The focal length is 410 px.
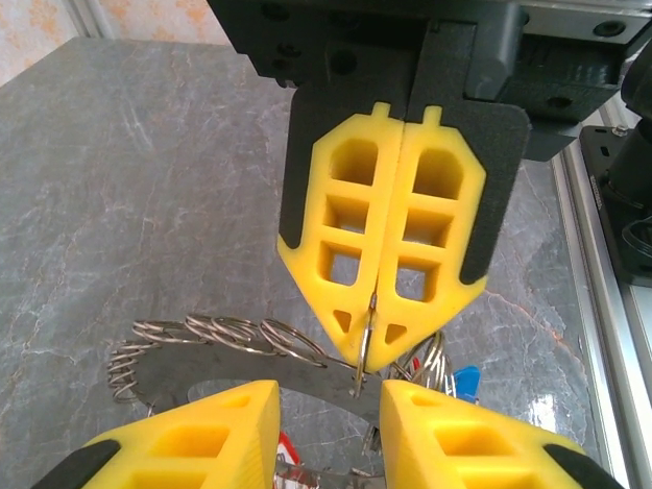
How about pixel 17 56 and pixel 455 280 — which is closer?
pixel 455 280

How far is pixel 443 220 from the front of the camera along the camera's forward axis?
0.308 feet

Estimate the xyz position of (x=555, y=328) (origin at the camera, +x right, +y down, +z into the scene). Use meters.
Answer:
(0.160, 0.059, 0.285)

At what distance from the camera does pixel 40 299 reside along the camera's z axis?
0.320 metres

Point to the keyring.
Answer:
(226, 336)

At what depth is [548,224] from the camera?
34.8 cm

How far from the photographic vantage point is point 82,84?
0.553 m

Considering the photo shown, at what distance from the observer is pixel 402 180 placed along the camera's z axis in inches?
3.60

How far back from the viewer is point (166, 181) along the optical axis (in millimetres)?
409

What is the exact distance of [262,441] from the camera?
75 millimetres

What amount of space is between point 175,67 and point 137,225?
31.2 centimetres

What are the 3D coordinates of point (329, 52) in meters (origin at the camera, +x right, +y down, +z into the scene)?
(0.001, -0.044, 0.093)

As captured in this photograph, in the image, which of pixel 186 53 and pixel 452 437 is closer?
pixel 452 437

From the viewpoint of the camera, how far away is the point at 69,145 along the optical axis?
0.460 metres

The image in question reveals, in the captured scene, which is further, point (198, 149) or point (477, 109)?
point (198, 149)

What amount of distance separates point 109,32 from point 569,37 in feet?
2.667

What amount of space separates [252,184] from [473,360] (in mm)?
252

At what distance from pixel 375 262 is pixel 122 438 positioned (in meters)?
0.061
